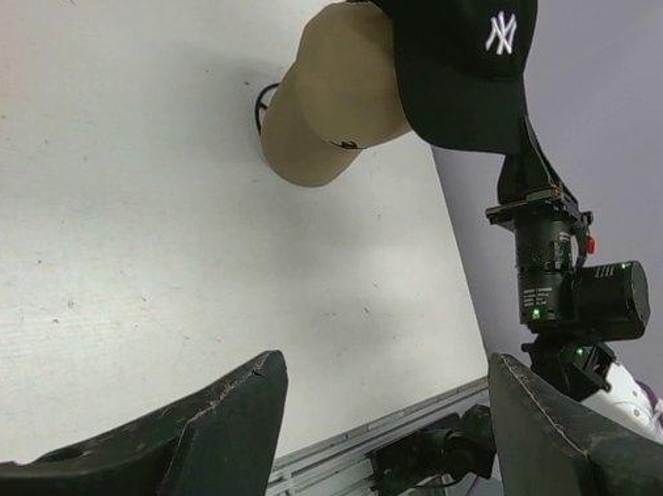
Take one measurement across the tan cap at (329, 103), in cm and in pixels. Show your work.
Real size ≈ 20.0 cm
Edge pixels: (314, 17), (342, 172)
Size in pixels = √((342 - 314)² + (172 - 17)²) = 158 px
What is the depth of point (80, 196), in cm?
49.9
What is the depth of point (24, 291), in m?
0.448
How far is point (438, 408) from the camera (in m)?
0.819
